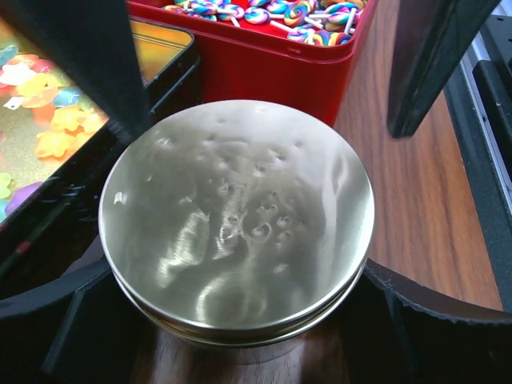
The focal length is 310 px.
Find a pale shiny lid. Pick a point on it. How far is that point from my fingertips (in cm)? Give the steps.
Where the fingertips would meet: pixel (243, 246), depth ≈ 14.8 cm
Pale shiny lid: pixel (237, 210), depth ≈ 8.9 cm
Forward = object depth - fingertip depth = 8.9 - 14.8 = -5.9 cm
Right of the fingertips ≈ 0.1 cm
Down from the fingertips ≈ -2.0 cm
Distance = √(forward² + right² + down²) = √((-5.9)² + 0.1² + (-2.0)²) = 6.2 cm
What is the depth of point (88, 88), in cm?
8.5
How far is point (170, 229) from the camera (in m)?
0.085
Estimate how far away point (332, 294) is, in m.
0.076
